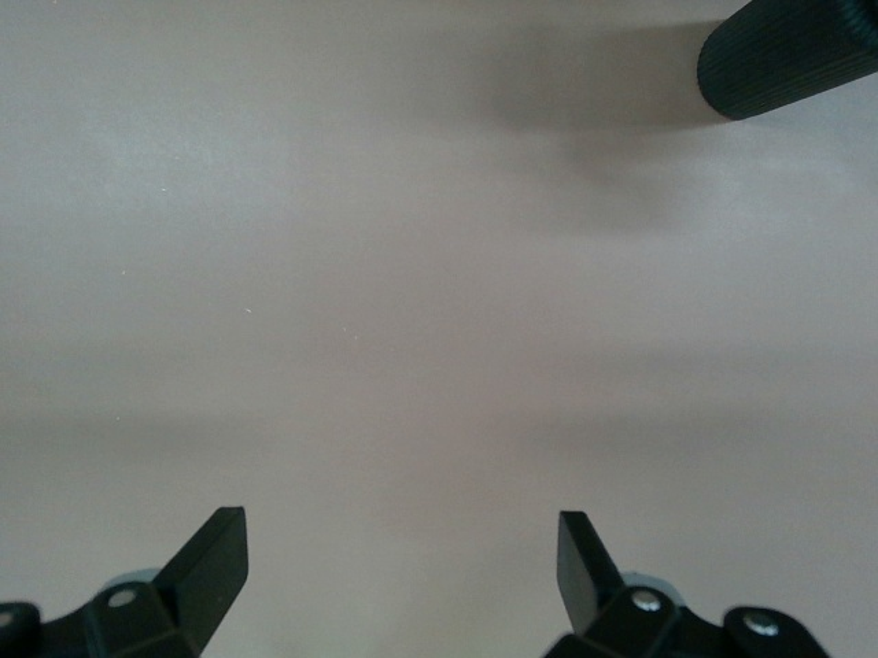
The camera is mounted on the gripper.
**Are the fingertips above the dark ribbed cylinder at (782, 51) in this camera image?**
No.

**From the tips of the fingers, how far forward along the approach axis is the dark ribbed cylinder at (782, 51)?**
Something like 25.8 cm.

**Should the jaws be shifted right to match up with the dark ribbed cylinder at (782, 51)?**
Yes.

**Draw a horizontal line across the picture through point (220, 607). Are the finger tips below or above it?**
In the picture, the finger tips are above point (220, 607).

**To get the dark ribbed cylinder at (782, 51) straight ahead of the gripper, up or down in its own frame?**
Shift up.

